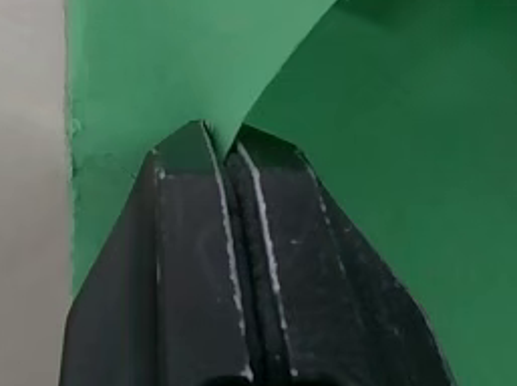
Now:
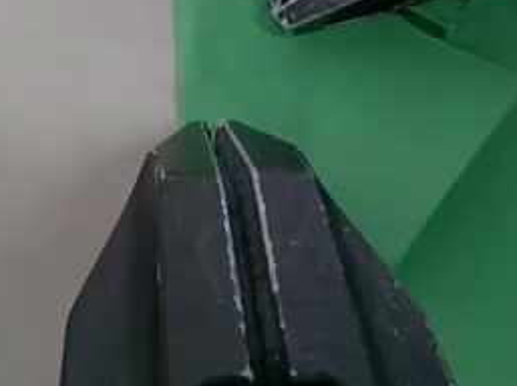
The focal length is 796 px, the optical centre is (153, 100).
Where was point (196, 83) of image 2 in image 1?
[105, 64]
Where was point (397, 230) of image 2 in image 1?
hidden
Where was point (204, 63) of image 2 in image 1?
[115, 43]
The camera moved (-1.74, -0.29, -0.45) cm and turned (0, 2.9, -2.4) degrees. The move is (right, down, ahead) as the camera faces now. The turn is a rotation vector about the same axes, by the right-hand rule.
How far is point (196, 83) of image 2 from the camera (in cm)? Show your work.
In image 1: (105, 64)
Lens distortion: small
Without the rotation = (105, 64) rotated by (0, -2.9, 2.4) degrees = (66, 61)
Shift in x = 66 − 196 = -130 px
Pixels from centre = 66 − 153 = -87 px
Depth = (focal length × move right − pixels from centre × move ahead) ÷ shift = (796 × (-1.74) − (-87) × (-0.45)) ÷ (-130) = (-1385.04 − 39.15) ÷ (-130) = -1424.19 ÷ (-130) = 11.0 cm
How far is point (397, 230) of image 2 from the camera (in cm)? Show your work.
In image 1: hidden, so can't triangulate
Depth ≈ 9.7 cm
